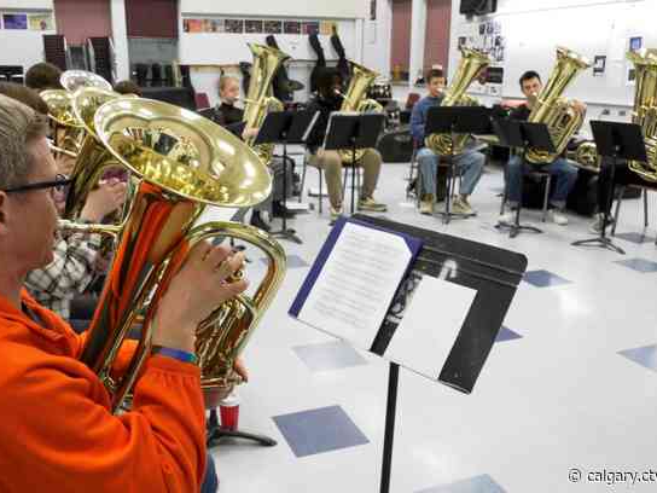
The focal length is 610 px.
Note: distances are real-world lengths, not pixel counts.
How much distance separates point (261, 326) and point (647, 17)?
21.4ft

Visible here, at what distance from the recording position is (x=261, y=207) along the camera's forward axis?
521cm

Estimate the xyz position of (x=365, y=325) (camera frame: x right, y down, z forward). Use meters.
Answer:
(0.08, 0.18, 1.39)

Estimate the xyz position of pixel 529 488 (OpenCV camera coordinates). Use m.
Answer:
(0.68, 0.82, 2.12)

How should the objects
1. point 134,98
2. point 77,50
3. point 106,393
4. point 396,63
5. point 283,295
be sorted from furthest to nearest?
1. point 396,63
2. point 77,50
3. point 283,295
4. point 134,98
5. point 106,393

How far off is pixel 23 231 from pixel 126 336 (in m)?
0.29

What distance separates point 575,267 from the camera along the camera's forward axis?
446 centimetres

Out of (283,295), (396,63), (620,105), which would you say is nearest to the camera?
(283,295)

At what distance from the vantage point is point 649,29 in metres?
7.36

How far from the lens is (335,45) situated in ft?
40.7

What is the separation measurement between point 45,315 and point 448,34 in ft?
37.1

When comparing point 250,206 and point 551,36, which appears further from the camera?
point 551,36

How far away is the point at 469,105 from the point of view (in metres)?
5.69

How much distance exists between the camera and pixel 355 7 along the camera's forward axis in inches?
492

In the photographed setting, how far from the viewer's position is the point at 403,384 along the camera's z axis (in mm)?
2739

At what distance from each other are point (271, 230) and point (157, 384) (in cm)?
426

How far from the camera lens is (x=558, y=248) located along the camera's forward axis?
16.2ft

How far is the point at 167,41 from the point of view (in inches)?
445

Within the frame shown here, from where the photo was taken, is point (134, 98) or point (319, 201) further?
point (319, 201)

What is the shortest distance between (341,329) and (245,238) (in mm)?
413

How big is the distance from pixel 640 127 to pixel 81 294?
4.07 meters

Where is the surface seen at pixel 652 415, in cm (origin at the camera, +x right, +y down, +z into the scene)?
(133, 69, 259)

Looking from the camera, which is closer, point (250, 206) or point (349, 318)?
point (250, 206)
